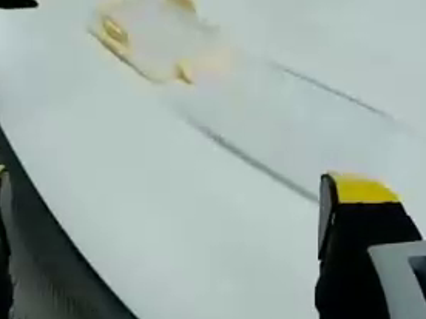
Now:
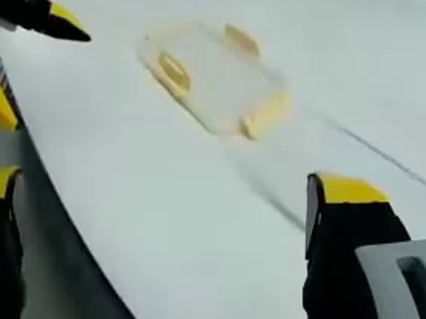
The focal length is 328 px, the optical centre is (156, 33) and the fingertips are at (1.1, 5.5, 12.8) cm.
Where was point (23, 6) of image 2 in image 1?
out of view
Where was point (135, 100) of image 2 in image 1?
[81, 64]
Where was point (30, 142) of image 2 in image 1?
out of view
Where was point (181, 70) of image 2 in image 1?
[121, 30]
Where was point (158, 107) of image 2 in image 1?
[102, 66]
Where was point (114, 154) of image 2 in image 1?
[63, 110]
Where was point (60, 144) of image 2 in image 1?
[21, 118]
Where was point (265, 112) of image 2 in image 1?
[203, 59]
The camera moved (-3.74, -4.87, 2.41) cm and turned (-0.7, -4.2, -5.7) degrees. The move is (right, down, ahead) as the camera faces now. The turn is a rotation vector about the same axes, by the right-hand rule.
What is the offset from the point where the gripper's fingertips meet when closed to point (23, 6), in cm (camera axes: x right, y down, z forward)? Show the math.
Same point in image 1: out of view, so can't triangulate
Depth by eye ≈ 26.6 cm
Right of the camera ≈ -11.5 cm
Down from the camera ≈ -2.3 cm
From the fingertips = (right, down, depth) − fingertips = (-11.5, -2.3, 26.6) − (1.1, 5.5, 12.8) = (-12.6, -7.8, 13.8) cm
Between the fingers? no
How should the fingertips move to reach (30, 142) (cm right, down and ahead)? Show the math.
Same point in image 1: out of view, so can't triangulate
Depth by eye ≈ 30.7 cm
Right of the camera ≈ -13.1 cm
Down from the camera ≈ 11.3 cm
From the fingertips = (right, down, depth) − fingertips = (-13.1, 11.3, 30.7) − (1.1, 5.5, 12.8) = (-14.2, 5.8, 17.9) cm
Between the fingers? no
